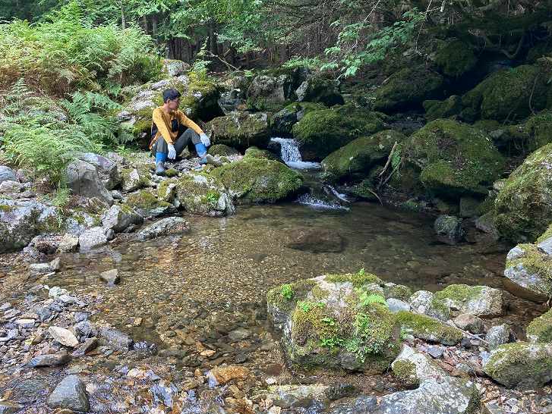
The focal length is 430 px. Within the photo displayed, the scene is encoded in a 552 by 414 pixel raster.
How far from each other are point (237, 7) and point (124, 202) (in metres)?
5.37

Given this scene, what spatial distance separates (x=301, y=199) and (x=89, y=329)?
6.45m

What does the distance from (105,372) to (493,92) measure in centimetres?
1230

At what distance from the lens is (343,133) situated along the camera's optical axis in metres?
12.2

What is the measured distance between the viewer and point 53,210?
6.60 m

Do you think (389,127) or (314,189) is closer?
(314,189)

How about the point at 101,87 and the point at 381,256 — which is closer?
the point at 381,256

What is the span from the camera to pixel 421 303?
14.9 feet

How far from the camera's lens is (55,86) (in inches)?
405

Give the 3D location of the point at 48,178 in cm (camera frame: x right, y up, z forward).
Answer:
(-384, 48, 716)

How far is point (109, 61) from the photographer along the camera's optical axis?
1190 cm

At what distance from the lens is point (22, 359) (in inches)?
142

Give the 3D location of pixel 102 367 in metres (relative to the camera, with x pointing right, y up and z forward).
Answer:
(-1.47, -1.36, 3.61)

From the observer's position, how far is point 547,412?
10.3 feet

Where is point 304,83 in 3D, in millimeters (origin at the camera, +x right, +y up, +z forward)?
(1163, 5025, 17303)

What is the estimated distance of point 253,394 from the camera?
3.45m

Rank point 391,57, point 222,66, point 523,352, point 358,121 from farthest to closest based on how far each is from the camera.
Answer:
point 222,66 → point 391,57 → point 358,121 → point 523,352

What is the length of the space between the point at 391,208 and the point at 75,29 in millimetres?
9402

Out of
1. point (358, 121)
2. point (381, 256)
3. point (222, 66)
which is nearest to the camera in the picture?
point (381, 256)

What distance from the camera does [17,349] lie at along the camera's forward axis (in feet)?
12.3

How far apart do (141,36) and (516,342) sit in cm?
1351

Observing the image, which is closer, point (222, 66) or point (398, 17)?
point (398, 17)

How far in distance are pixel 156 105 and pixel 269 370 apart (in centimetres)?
896
